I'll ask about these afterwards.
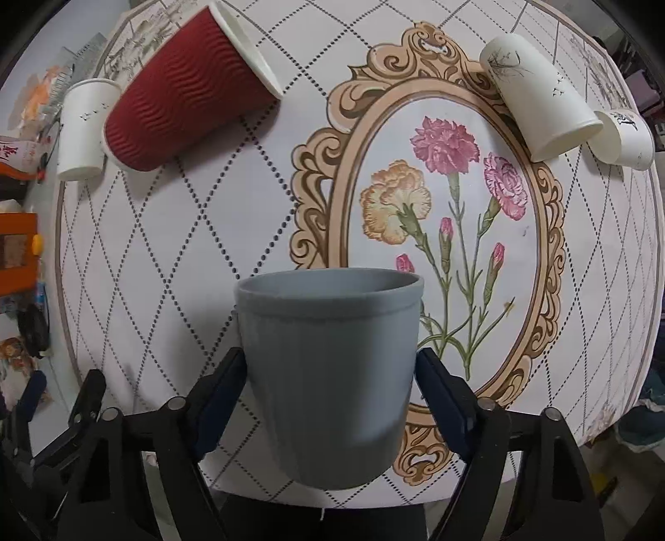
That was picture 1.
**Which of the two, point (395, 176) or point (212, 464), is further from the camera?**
It's point (212, 464).

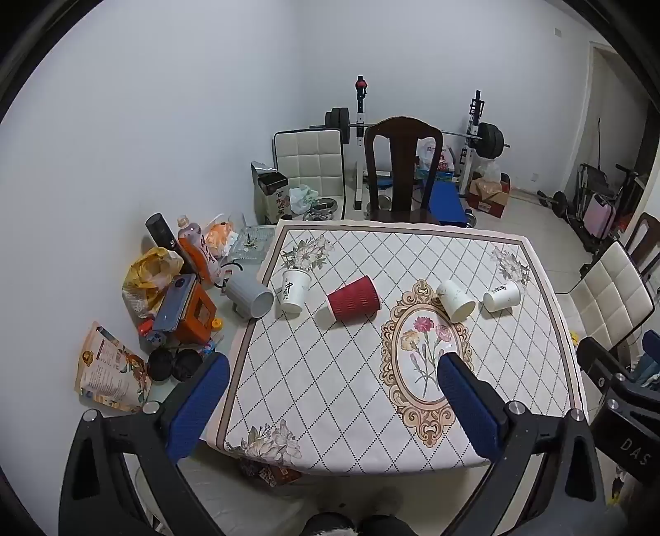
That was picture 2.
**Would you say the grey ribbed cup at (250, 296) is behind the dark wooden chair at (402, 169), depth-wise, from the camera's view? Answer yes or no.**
No

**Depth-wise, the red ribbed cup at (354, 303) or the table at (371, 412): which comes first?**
The table, it seems.

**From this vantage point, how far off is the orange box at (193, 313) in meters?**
0.514 m from the camera.

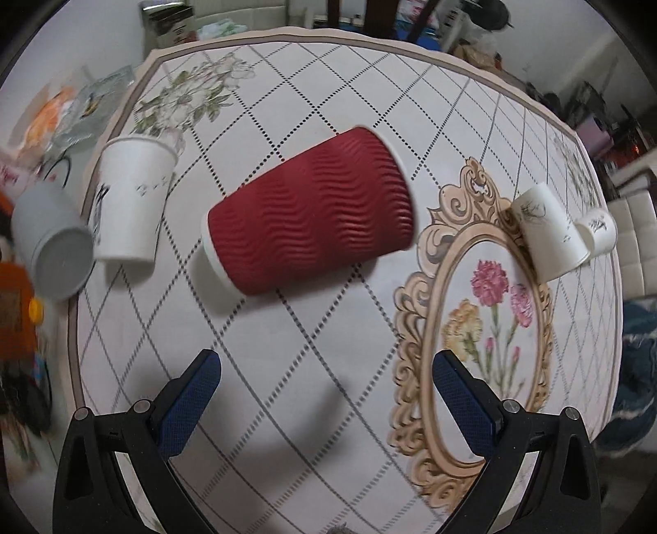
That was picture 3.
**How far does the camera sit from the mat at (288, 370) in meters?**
0.173 m or so.

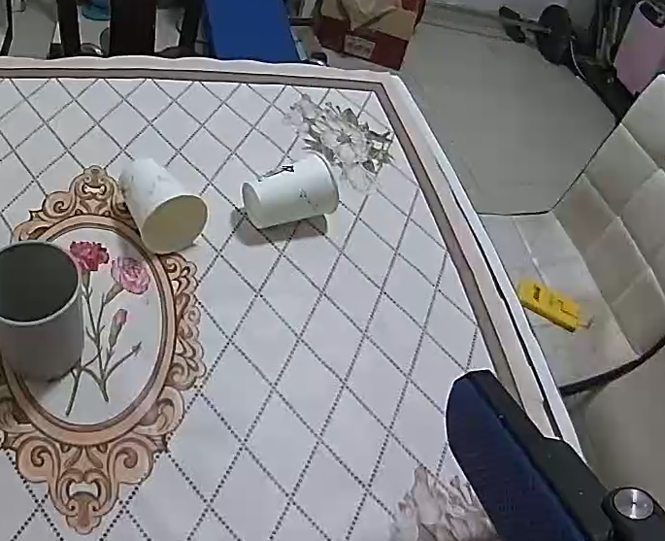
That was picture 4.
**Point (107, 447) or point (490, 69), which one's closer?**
Point (107, 447) is in front.

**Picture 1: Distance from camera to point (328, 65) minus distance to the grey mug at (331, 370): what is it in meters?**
0.056 m, approximately.

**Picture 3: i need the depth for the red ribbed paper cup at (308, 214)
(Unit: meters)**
That's 0.118 m.

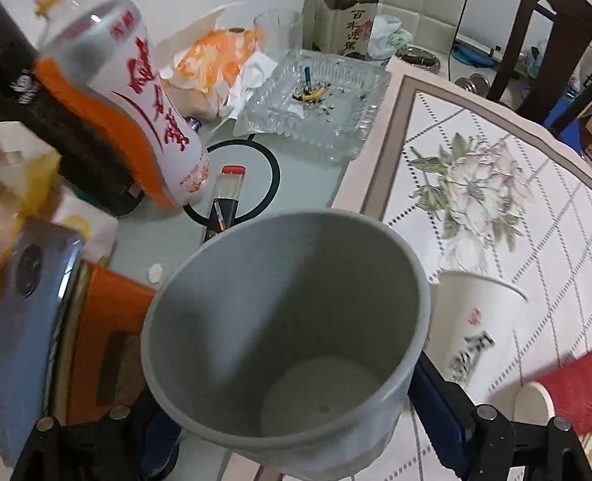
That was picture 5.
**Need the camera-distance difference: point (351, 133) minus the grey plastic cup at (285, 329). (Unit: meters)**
I'd say 0.126 m.

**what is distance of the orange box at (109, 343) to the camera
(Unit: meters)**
Roughly 0.137 m from the viewpoint.

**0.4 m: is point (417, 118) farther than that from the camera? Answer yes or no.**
No

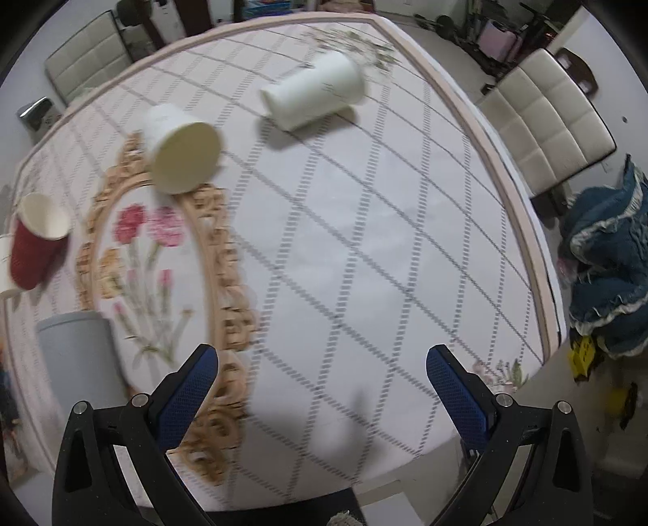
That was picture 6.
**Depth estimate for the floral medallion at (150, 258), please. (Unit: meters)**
Roughly 0.194 m from the viewpoint.

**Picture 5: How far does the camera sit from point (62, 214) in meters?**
Maybe 0.163 m.

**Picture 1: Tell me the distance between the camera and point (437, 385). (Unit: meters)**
Looks like 0.085 m.

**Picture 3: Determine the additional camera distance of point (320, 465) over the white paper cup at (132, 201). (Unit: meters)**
Close to 0.034 m.

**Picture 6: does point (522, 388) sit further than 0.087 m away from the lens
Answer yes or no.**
Yes

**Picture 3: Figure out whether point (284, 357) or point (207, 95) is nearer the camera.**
Point (284, 357), by the look of it.

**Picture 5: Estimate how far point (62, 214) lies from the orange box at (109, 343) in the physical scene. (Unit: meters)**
Around 0.105 m, point to point.

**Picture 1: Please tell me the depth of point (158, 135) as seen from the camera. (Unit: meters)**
It's 0.104 m away.

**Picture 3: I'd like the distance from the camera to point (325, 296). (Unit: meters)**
Somewhere near 0.183 m.

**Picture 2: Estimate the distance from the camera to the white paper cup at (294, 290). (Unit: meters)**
About 0.578 m from the camera.

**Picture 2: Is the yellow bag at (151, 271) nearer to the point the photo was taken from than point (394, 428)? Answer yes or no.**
No

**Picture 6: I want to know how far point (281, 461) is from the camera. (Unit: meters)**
The depth is 0.178 m.

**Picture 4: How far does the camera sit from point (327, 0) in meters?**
Estimated at 2.217 m.

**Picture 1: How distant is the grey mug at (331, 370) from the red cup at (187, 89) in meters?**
0.144 m or so.

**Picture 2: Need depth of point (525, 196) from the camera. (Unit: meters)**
It's 2.184 m away.

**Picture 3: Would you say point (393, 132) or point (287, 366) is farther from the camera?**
Point (393, 132), by depth.

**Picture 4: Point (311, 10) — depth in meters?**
I'd estimate 2.307 m.

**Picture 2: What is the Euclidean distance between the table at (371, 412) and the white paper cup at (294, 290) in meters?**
The distance is about 0.315 m.

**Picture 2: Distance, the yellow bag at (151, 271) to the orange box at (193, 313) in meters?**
roughly 0.156 m

